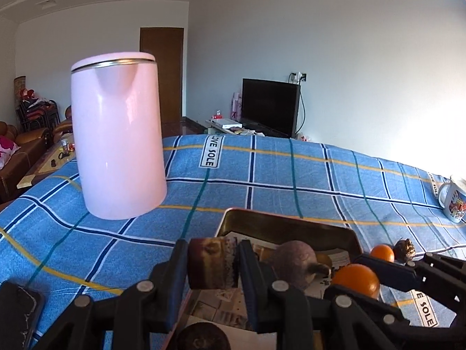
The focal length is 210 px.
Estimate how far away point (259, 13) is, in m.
1.638
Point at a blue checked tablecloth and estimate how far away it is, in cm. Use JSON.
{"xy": [288, 177], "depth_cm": 36.7}
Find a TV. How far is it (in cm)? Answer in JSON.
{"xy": [268, 106], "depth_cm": 171.6}
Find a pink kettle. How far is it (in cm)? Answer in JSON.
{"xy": [117, 135], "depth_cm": 22.9}
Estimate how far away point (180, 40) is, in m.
3.491
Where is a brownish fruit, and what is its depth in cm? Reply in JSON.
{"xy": [213, 261], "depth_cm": 11.3}
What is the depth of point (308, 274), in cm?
15.8
